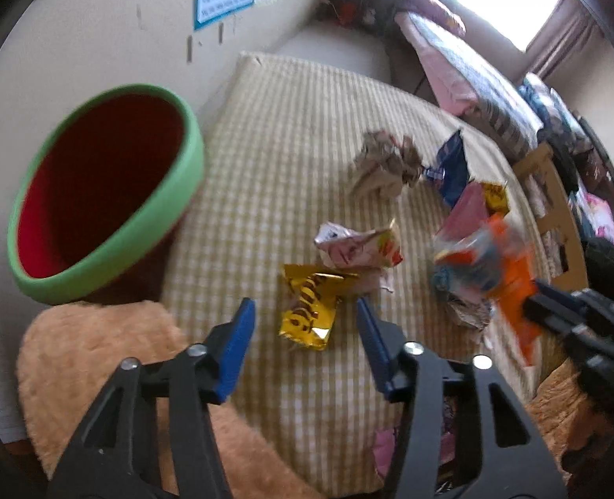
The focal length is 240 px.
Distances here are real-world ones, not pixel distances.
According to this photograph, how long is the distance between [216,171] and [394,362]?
19.8 centimetres

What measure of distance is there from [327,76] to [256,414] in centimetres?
41.3

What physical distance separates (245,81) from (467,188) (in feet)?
0.974

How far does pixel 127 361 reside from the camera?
6.4cm

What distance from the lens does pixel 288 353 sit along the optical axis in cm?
16.2

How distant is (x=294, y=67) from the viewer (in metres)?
0.290

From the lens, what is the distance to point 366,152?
0.727ft

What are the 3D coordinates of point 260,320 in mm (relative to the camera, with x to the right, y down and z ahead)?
(-33, 50, 166)

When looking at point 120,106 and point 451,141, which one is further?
point 451,141

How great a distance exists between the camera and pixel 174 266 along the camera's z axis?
16.2 centimetres

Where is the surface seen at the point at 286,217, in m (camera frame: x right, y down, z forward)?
(-0.017, -0.027, 0.200)

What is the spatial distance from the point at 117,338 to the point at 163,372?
0.176 feet

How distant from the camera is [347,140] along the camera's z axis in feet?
0.826

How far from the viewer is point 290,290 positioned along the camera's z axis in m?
0.177

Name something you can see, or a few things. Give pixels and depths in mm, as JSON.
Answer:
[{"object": "yellow wrapper", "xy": [310, 310], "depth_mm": 143}, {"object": "green-rimmed bin", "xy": [112, 239], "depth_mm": 116}]

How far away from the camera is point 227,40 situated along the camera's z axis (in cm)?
56.8

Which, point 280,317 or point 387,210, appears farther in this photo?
point 387,210

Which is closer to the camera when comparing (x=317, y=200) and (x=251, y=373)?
(x=251, y=373)
